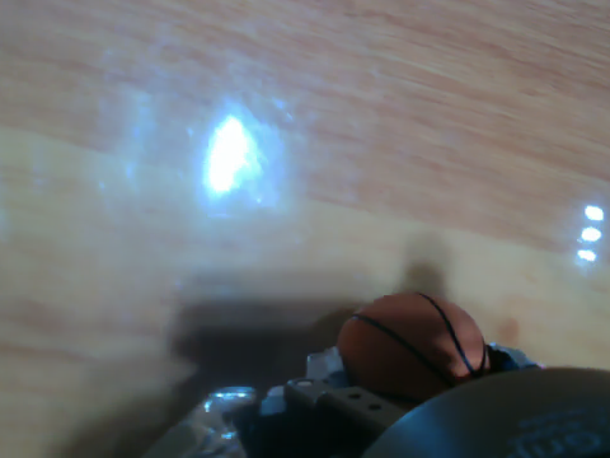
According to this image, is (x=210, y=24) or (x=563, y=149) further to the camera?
(x=563, y=149)

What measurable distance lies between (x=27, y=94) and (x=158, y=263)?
99mm

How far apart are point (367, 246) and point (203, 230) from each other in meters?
0.084

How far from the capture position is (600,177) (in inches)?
12.48

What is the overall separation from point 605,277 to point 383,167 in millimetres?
141

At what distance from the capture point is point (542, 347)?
315 millimetres

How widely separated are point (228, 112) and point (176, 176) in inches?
1.60

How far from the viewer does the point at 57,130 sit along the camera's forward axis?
0.275 meters

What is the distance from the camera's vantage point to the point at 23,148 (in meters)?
0.273

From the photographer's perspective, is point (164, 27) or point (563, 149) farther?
point (563, 149)

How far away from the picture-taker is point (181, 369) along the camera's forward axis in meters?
0.286

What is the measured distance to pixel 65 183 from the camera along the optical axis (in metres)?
0.276

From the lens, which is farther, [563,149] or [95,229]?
[563,149]

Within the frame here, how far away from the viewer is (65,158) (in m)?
0.276

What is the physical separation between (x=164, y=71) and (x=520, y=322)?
0.745 feet

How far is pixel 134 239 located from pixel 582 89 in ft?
0.821

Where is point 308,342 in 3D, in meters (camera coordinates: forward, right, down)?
(0.295, 0.002, 0.059)

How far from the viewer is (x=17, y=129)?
0.272 m

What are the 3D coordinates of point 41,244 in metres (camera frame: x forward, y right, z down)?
(0.275, -0.125, 0.008)

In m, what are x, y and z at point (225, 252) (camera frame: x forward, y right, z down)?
(0.288, -0.040, 0.012)

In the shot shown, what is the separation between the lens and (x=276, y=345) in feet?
0.961
